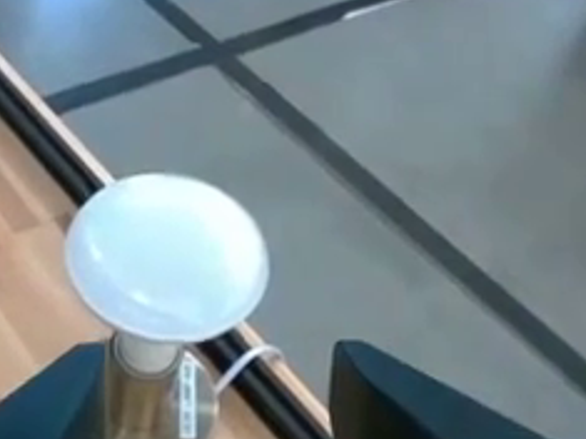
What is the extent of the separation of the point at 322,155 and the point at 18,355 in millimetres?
1661

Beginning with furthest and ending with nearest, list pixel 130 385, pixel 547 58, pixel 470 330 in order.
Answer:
1. pixel 547 58
2. pixel 470 330
3. pixel 130 385

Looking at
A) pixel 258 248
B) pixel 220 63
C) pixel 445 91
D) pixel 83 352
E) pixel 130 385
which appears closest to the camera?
pixel 83 352

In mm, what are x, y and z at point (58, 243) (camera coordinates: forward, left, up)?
(568, 169, -17)

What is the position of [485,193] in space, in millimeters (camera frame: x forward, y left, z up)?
(2173, -477, 65)

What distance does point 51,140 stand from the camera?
2.042 ft

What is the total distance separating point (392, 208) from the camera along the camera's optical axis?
2046 millimetres

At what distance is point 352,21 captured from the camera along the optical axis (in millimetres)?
2612

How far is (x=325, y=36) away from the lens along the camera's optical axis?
8.266 ft

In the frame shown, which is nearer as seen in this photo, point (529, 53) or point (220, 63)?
point (220, 63)

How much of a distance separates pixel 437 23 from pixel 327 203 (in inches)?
38.88

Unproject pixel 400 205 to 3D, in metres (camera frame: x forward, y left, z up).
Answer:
(2.060, -0.253, 0.032)

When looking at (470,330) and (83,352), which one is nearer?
(83,352)

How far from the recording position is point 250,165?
2029 mm

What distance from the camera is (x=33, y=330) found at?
51.3 cm

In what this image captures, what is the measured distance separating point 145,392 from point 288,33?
2.149 m

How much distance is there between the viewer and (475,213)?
210.7 cm

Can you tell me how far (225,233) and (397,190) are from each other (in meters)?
1.744

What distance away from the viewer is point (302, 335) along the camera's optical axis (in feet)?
5.559

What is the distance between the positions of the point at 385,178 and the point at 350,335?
53.0 centimetres

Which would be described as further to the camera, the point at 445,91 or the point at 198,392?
the point at 445,91

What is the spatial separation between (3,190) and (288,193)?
1416 millimetres

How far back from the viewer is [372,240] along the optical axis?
194.9 centimetres
